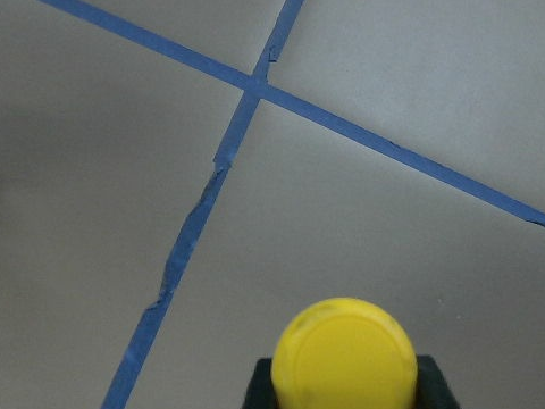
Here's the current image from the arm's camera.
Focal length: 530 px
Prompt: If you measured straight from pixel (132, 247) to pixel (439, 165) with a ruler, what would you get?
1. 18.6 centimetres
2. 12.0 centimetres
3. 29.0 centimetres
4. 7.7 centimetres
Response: 1. 18.6 centimetres

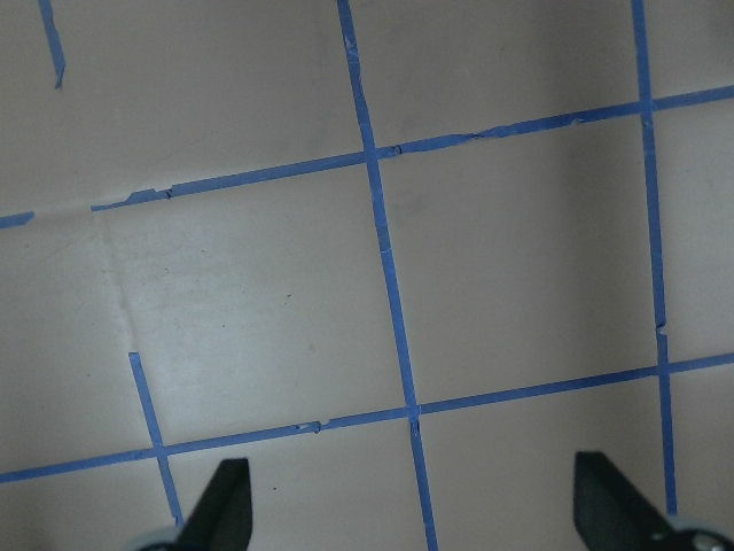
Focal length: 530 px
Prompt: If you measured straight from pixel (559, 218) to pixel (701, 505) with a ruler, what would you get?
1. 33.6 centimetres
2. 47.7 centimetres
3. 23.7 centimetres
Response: 1. 33.6 centimetres

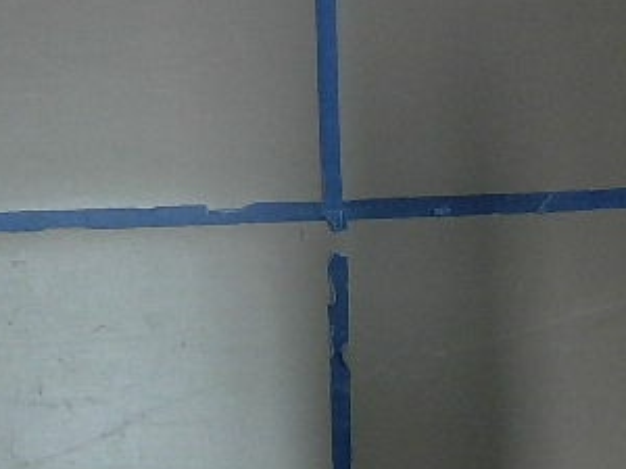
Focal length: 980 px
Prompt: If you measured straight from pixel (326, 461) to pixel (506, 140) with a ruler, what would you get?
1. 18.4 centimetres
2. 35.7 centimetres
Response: 1. 18.4 centimetres

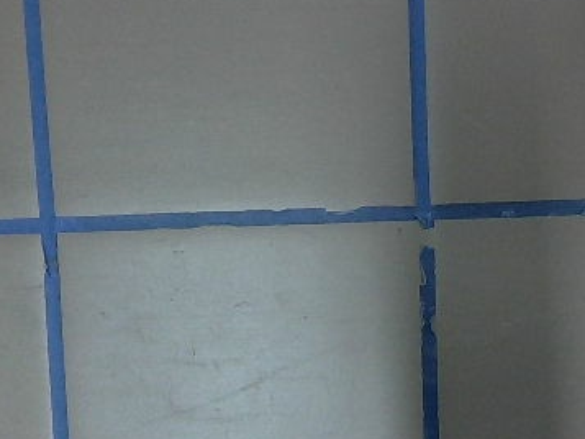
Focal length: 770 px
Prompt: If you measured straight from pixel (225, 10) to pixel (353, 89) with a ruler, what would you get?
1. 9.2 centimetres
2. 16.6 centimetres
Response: 1. 9.2 centimetres

